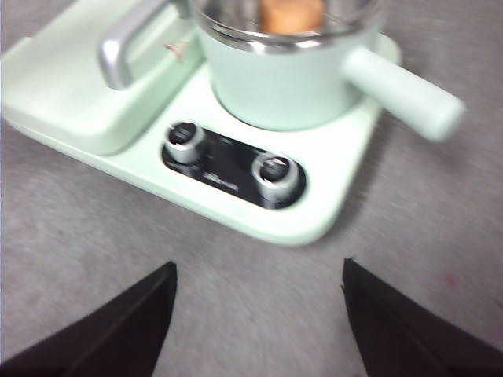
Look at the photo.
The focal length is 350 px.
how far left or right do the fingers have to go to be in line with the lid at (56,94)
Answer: left by 178 mm
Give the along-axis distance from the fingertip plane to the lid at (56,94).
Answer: around 221 mm
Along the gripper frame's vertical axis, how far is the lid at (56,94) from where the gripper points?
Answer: up by 35 mm
